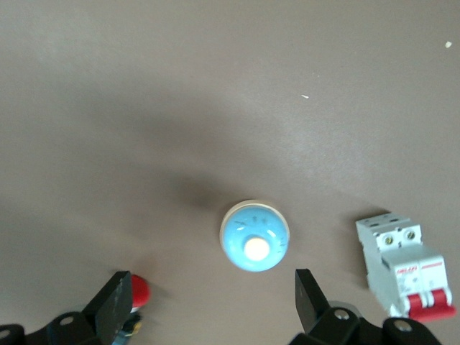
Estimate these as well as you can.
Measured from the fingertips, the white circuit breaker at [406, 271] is 15 centimeters away.
